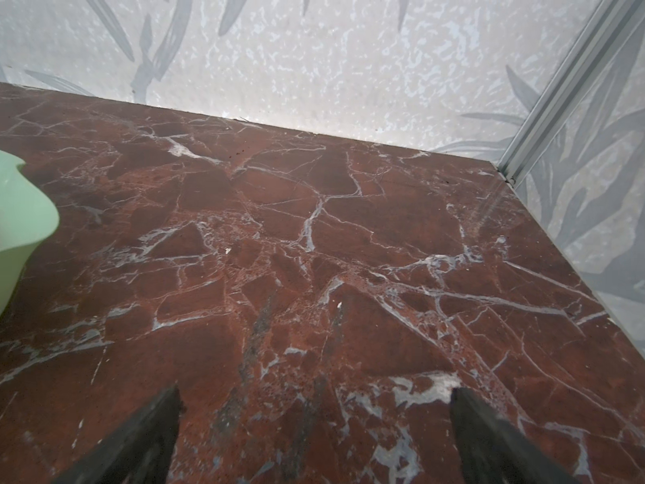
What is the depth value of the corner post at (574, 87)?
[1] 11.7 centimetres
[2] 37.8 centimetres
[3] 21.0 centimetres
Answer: [2]
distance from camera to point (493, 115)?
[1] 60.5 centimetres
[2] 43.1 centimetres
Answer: [2]
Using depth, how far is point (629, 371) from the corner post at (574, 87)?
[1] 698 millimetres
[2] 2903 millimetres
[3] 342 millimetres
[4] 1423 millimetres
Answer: [3]
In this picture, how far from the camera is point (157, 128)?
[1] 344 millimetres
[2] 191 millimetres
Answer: [1]
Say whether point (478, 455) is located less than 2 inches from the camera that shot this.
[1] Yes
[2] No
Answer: [2]
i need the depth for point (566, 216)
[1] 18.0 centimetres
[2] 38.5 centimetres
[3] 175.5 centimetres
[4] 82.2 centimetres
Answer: [2]
